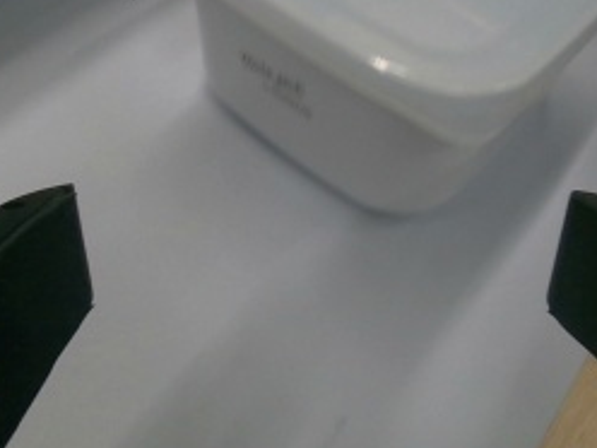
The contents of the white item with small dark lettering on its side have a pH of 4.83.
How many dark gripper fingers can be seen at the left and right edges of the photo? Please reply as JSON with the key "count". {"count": 2}
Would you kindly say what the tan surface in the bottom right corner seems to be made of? It seems to be made of wood.
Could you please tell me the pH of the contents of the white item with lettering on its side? pH 4.83
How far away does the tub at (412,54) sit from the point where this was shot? Looks like 0.119 metres.
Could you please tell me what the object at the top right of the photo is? A white container with a lid
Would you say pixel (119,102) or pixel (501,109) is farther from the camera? Pixel (119,102).
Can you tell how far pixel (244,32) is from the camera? It's 0.147 metres away.
